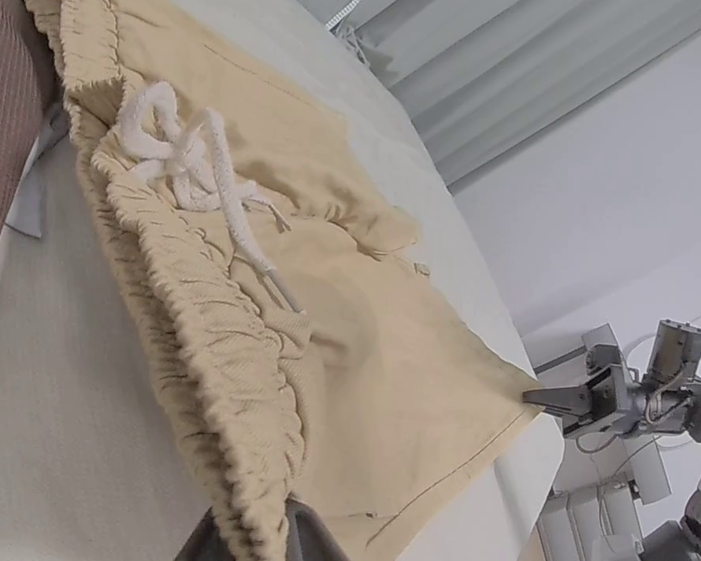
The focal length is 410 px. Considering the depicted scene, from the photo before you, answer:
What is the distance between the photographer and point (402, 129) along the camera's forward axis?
4.245 ft

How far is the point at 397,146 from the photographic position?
3.238 feet

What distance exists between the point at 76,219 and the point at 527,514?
2.170ft

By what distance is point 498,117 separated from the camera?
1.970 meters

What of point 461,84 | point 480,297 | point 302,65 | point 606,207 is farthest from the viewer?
point 606,207

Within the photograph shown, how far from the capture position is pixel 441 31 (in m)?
1.447

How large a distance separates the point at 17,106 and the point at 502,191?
95.51 inches

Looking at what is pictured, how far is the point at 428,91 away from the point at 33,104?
1842 mm

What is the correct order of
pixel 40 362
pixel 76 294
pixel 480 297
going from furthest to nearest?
pixel 480 297, pixel 76 294, pixel 40 362

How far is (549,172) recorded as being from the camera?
2.177 m

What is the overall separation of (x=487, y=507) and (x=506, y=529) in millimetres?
62

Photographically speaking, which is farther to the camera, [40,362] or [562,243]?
[562,243]

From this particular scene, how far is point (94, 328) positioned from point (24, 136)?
0.087 meters

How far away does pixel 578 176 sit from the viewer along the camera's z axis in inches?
83.34

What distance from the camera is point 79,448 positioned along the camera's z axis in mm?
117

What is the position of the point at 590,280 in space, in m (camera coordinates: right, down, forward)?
(1.323, -0.004, 2.163)

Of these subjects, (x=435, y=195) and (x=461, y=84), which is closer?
(x=435, y=195)

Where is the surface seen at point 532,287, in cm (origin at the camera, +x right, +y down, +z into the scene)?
(102.0, 3.3, 226.1)

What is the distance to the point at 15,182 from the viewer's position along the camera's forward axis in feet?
0.395

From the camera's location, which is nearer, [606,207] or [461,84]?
[461,84]

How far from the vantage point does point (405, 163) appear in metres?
0.954

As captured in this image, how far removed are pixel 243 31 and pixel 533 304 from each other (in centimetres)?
217.9

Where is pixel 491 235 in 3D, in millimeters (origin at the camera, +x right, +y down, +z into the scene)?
(803, -254, 2320)
